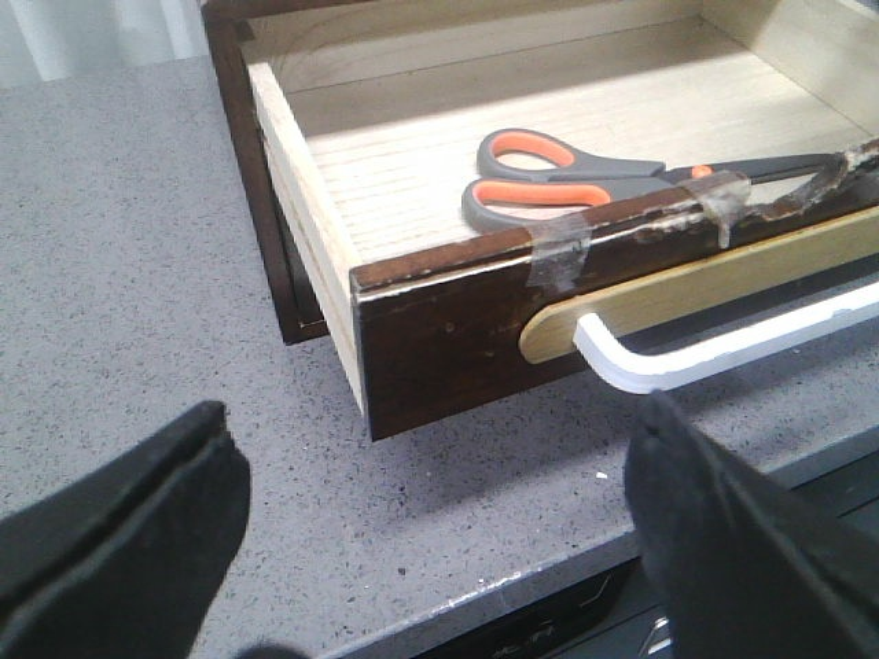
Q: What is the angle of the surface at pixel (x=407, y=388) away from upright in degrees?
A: 1
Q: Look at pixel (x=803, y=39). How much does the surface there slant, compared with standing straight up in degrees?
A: 13
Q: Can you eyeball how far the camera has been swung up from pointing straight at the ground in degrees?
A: 43
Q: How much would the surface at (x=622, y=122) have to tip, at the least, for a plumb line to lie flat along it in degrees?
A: 88
